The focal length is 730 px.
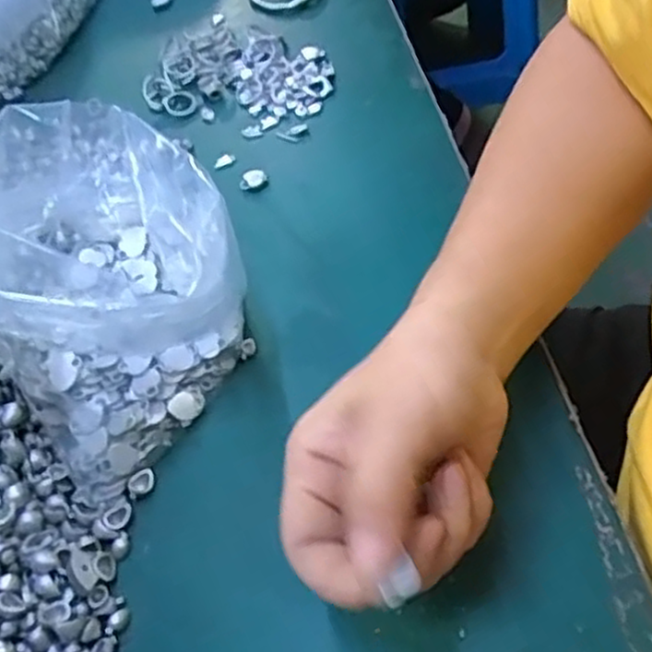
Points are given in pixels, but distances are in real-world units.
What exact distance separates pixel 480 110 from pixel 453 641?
1111 millimetres

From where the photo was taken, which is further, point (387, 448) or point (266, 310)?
point (266, 310)

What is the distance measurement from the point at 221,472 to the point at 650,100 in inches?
10.01

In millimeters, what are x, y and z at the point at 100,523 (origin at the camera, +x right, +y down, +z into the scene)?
(-98, 87, 335)

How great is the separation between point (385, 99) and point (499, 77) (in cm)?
85.4

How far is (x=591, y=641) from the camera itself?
0.889ft

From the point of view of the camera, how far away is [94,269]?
39.1 cm

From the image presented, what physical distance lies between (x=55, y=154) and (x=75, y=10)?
140mm

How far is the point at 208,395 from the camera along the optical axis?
36.9cm

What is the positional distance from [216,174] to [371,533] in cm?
29.3

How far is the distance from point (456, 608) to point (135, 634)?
0.132 m

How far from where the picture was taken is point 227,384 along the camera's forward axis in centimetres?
37.3

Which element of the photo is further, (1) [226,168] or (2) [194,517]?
(1) [226,168]

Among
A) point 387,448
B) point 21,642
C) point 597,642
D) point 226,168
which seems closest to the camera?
point 387,448

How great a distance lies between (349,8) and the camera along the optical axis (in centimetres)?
53.6

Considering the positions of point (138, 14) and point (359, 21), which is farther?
point (138, 14)

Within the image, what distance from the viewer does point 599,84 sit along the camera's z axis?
0.311 meters

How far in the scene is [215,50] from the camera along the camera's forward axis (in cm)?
51.9

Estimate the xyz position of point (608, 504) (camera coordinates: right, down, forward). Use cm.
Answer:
(12.0, 7.6, 30.0)

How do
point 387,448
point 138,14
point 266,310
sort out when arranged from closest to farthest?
1. point 387,448
2. point 266,310
3. point 138,14

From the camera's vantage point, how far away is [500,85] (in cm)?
124.6

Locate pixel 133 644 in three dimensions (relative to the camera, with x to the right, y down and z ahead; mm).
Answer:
(-77, 129, 307)

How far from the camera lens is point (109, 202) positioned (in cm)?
41.4
